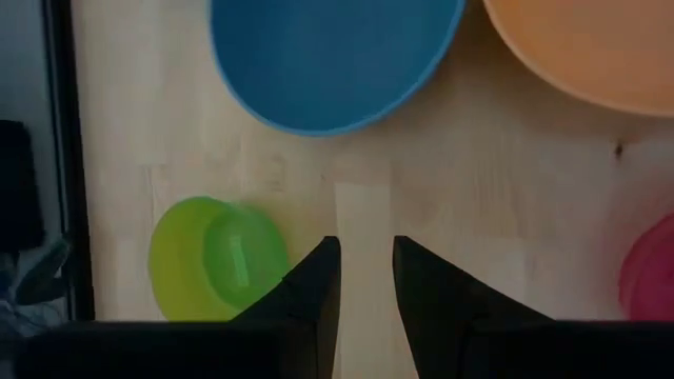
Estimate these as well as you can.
Camera frame question: should the TCP go up or down to point at the red-pink bowl near <648, 279>? -> down
What is the forward (approach-axis) distance from the jaw tips to the red-pink bowl near <648, 279>, in metres? -> about 0.066 meters
Specify the displacement of the fingertips to the lime green bowl near <216, 258>, resolved along the gripper's left-right, up-down and forward-back axes. (in metres) -> left by 0.120 meters; down by 0.102 meters; forward by 0.166 meters
Left or right of the claw is the red-pink bowl near <648, 279>? -> right
